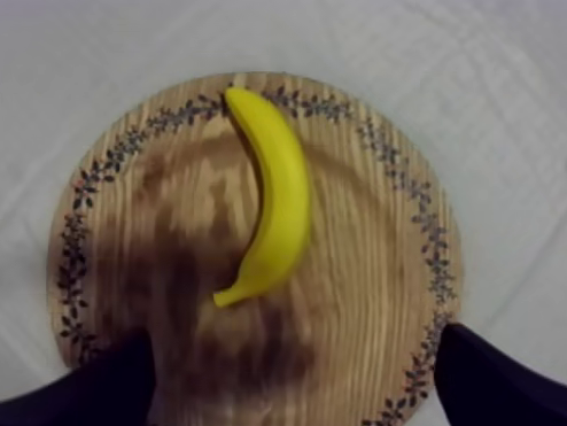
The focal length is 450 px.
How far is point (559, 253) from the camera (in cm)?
34.7
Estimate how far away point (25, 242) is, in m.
0.323
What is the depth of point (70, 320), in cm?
31.3
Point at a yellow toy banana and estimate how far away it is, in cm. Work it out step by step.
Location: (274, 201)
Opposite edges: (260, 294), (271, 104)
Size in the image = √((271 - 260)² + (294 - 104)²) = 190 px
Real size ≈ 13.9 cm
Distance = focal length × real size / size in the image = 450 × 13.9 / 190 = 32.9 cm
